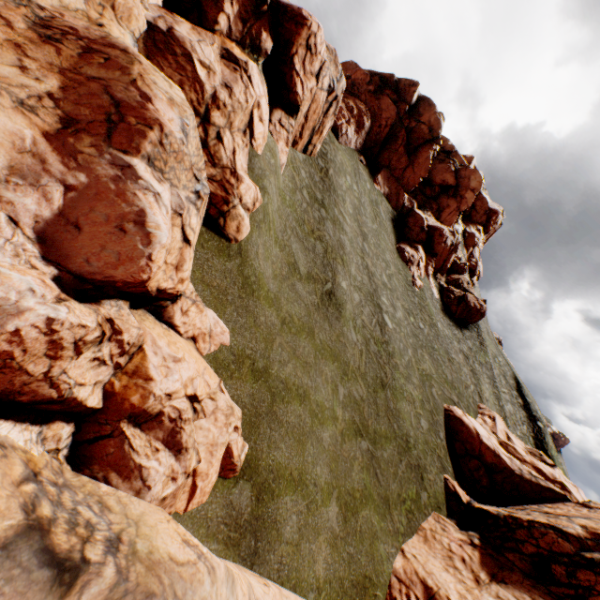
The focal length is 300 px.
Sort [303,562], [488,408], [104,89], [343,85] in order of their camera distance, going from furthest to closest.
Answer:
[488,408] → [343,85] → [303,562] → [104,89]

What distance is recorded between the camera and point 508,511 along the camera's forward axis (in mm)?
19344

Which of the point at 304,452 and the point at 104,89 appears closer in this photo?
the point at 104,89

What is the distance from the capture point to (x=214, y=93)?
1162cm

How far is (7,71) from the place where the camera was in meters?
5.69

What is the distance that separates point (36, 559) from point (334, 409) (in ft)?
45.9

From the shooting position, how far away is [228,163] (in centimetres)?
1257

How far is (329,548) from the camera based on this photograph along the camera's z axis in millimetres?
12844

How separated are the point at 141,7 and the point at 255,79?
566cm

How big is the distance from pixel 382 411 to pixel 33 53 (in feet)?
71.9

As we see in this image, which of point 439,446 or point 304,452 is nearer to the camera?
point 304,452

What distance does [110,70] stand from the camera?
6.85 meters

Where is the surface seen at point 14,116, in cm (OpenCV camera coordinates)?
(-526, -337, 552)

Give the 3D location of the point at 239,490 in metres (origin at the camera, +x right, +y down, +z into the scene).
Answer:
(-2.10, 6.62, 10.41)

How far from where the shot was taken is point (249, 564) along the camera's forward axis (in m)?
9.83

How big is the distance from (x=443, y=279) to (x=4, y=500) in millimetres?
47676

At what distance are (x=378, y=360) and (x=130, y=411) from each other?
18.2m

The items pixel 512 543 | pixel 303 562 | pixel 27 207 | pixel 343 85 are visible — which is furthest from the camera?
pixel 343 85

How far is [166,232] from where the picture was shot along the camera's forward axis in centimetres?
643

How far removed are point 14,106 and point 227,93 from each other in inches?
336

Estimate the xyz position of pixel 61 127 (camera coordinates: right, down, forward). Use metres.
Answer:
(-4.82, -3.50, 6.06)

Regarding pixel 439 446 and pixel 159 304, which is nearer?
pixel 159 304

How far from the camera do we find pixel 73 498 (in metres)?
5.72
